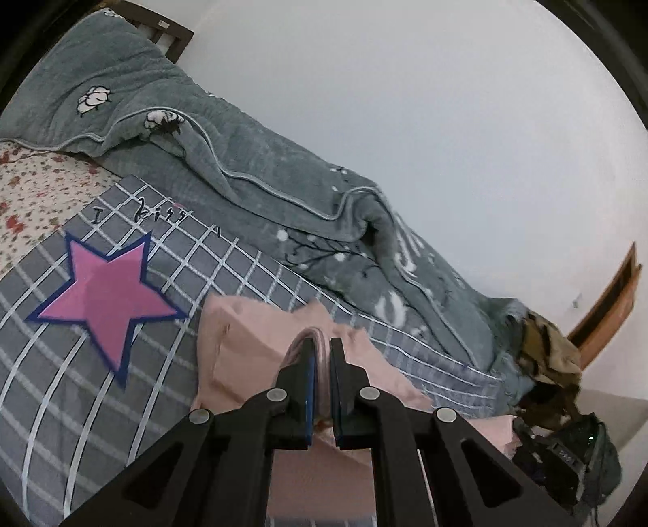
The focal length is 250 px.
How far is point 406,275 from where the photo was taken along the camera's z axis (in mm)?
524

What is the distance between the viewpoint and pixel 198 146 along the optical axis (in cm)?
31.3

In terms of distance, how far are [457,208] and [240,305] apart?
31.99 inches

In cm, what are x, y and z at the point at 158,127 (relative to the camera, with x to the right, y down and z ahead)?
(-25.3, -24.1, 27.3)

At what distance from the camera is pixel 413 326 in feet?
1.735

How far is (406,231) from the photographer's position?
0.621 metres

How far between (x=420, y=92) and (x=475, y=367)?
0.860m

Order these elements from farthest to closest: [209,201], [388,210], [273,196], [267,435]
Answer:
[388,210] → [273,196] → [209,201] → [267,435]

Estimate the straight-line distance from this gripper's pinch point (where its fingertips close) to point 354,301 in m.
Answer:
0.356

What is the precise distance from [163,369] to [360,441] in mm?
203

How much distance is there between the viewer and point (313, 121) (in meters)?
0.679

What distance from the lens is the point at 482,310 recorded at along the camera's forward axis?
0.800 metres

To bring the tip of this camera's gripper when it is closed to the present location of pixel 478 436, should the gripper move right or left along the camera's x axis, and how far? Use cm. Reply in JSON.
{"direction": "right", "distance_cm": 4.8}

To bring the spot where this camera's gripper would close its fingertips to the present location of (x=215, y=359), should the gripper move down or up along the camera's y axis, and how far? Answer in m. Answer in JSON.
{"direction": "down", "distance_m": 0.039}

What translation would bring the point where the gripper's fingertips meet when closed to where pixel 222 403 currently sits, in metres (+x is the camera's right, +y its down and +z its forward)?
(-0.088, 0.076, 0.064)

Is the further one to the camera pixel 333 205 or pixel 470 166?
pixel 470 166

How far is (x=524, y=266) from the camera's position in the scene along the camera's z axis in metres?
0.863

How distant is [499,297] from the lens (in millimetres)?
927

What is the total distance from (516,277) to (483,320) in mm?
450

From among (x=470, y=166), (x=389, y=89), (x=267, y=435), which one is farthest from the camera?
(x=470, y=166)

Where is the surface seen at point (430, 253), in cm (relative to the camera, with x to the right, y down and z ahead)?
(34.0, -8.7, 71.2)

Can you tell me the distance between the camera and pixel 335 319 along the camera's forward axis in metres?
0.442

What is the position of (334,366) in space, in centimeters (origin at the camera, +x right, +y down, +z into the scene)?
(0.6, 3.5, 10.0)

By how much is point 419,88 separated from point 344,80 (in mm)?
251

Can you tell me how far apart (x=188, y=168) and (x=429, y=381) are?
2.125 feet

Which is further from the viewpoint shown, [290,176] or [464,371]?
[464,371]

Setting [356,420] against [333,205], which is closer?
[356,420]
